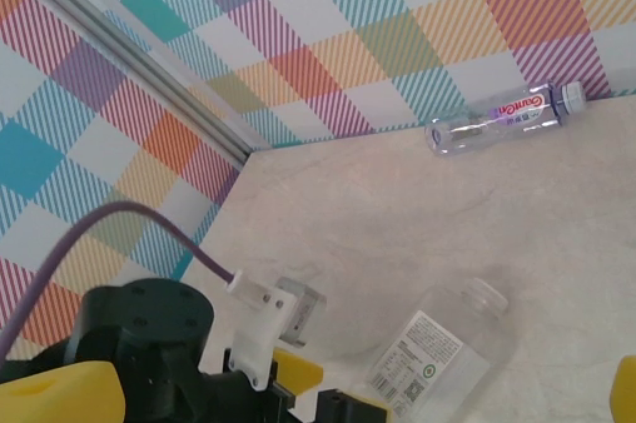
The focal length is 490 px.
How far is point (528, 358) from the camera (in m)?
0.43
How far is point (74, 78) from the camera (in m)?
0.78
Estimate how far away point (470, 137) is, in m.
0.61
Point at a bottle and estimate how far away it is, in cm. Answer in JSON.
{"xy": [536, 109], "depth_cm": 52.7}
